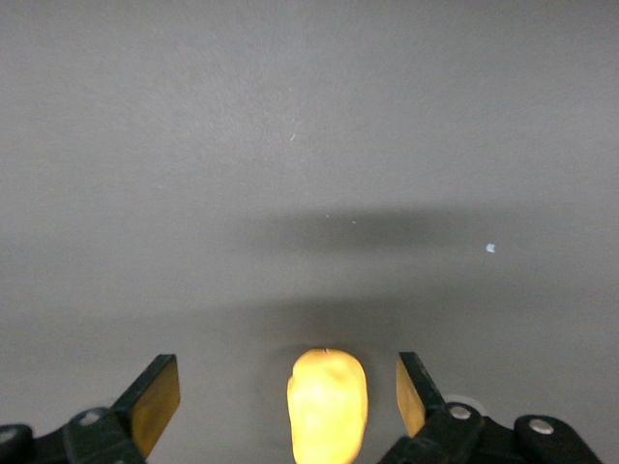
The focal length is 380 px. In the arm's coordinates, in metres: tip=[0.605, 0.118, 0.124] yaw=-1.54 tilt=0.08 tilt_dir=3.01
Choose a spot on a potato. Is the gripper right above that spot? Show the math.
Potato: at (329, 406)
Going straight down, the gripper lands at: (301, 292)
Error right in the image ~ 0.019 m
Error up in the image ~ -0.064 m
Image right, in the arm's axes = (cos(yaw), sin(yaw)) = (cos(-1.54), sin(-1.54)) = (0.031, -1.000)
Image up, in the arm's axes = (-sin(yaw), cos(yaw)) = (1.000, 0.031)
Move = error right * image right + error up * image up = 0.019 * (0.031, -1.000) + (-0.064) * (1.000, 0.031) = (-0.063, -0.021) m
Target = tip + move = (0.605, 0.118) + (-0.063, -0.021) = (0.542, 0.097) m
Distance to move = sqrt((-0.063)**2 + (-0.021)**2) = 0.066 m
Lined up (within 0.02 m)? 0.066 >= 0.02, so no
